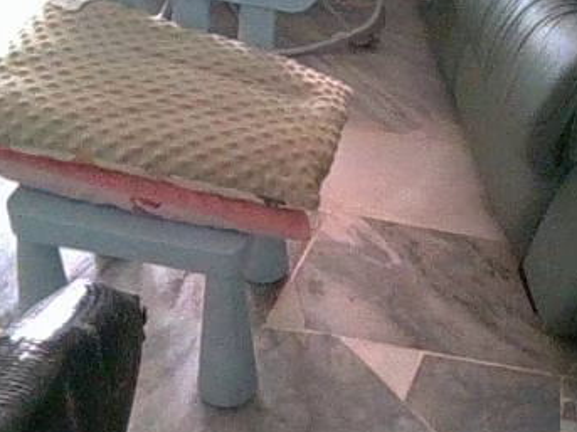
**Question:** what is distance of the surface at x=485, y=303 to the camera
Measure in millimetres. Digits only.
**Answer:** 1197

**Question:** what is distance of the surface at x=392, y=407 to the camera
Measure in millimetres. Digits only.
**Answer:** 1018

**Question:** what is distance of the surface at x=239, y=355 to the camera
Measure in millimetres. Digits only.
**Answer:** 940

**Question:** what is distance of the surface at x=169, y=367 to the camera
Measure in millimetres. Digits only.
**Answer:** 1037

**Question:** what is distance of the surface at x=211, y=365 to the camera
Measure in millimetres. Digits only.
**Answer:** 955

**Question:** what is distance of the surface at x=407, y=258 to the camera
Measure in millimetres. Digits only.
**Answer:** 1276

